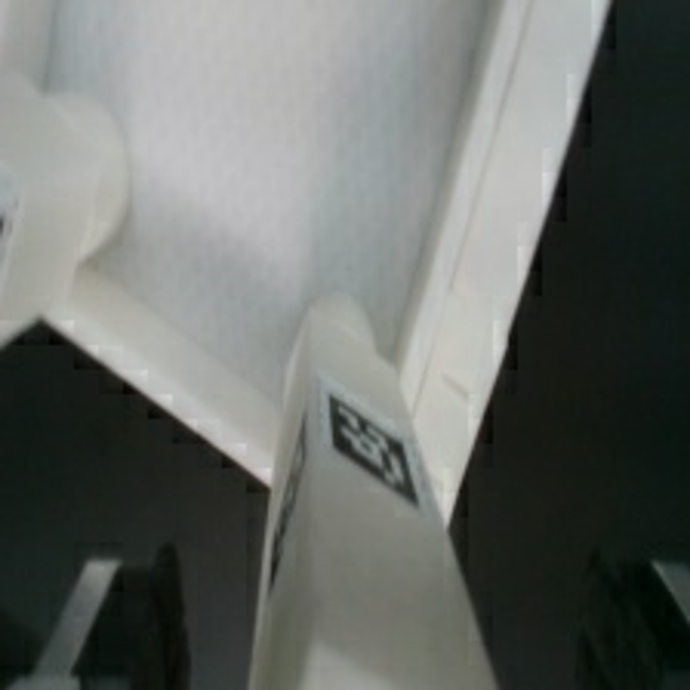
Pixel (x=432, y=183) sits 0.180 meters from the camera.
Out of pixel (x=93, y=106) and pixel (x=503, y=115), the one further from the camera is pixel (x=93, y=106).
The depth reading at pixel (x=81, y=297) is 0.173 meters.
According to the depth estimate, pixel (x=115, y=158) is 0.173 meters from the camera.
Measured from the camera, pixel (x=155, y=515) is 0.211 meters away.
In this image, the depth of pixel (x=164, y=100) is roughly 0.179 meters.
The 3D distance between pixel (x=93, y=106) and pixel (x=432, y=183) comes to 0.124 meters.
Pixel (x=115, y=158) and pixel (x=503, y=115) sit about 0.132 meters from each other.
